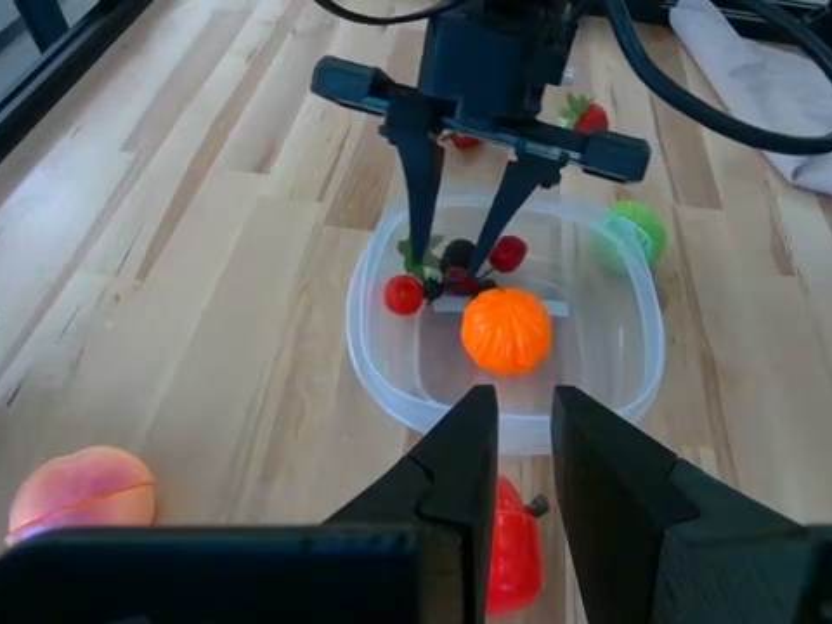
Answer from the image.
Point the gripper at the red fruit at column 513, row 538: going by the camera picture, up or down? down
Robot, is the orange fruit at column 505, row 330 under 44 cm from your finger tips? Write 1 for yes and 0 for no. 1
Does the TCP fall short of the red fruit at column 513, row 538 after 16 cm along its heading? Write 1 for yes and 0 for no. 0
